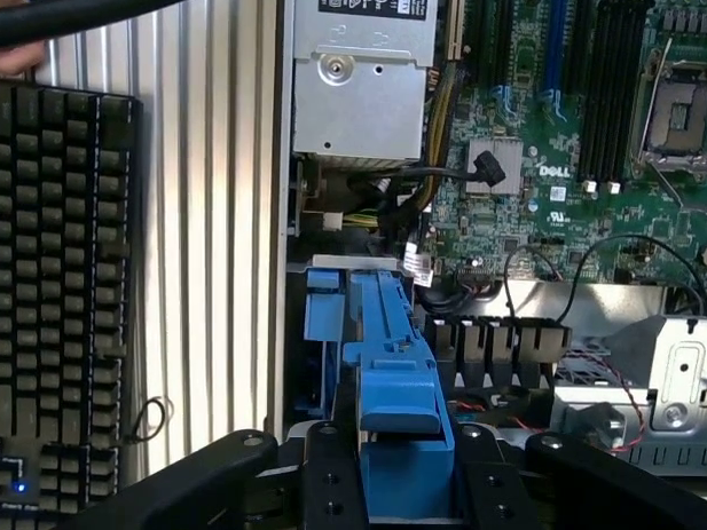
What depth does the camera see the spot at pixel column 494, row 196 at?
a: 37.8 centimetres b: 65.7 centimetres c: 114.0 centimetres
a
The keyboard seen at column 56, row 291 from the spot at pixel column 574, row 151, distance?
a: 69.0 centimetres b: 43.7 centimetres
b
What's the additional depth of the spot at pixel column 503, row 41 compared with the spot at pixel column 590, row 440?
a: 4.2 centimetres b: 7.1 centimetres
b
Give me the direct distance from the spot at pixel column 590, row 440 to the spot at pixel column 652, row 165.
a: 22.9 centimetres b: 15.9 centimetres
a
Does the spot at pixel column 652, row 165 fall at a range of less than 30 centimetres from the camera?
a: Yes b: No
b
Give me the range from the camera to the keyboard seen at column 56, row 291.
a: 35.5 centimetres b: 64.5 centimetres
a
